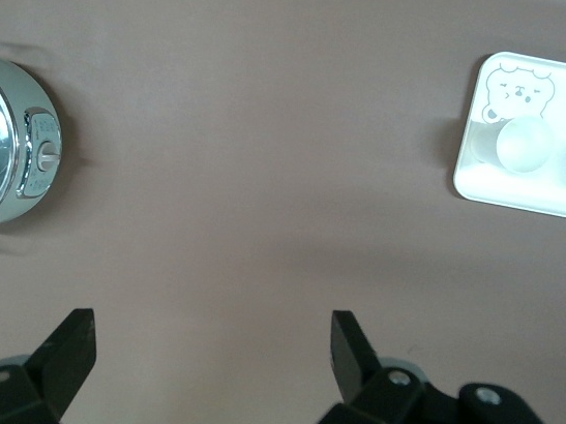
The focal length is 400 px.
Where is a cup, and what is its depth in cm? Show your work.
Position in the image: (518, 145)
Opposite edges: (513, 119), (513, 172)
Size in the image = 172 − 119 = 53 px
Physical size ≈ 7.1 cm
Distance from the camera = focal length × physical size / size in the image = 400 × 7.1 / 53 = 53.6 cm
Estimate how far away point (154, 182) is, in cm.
61.8
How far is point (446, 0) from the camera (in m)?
0.582
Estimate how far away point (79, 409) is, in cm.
66.0
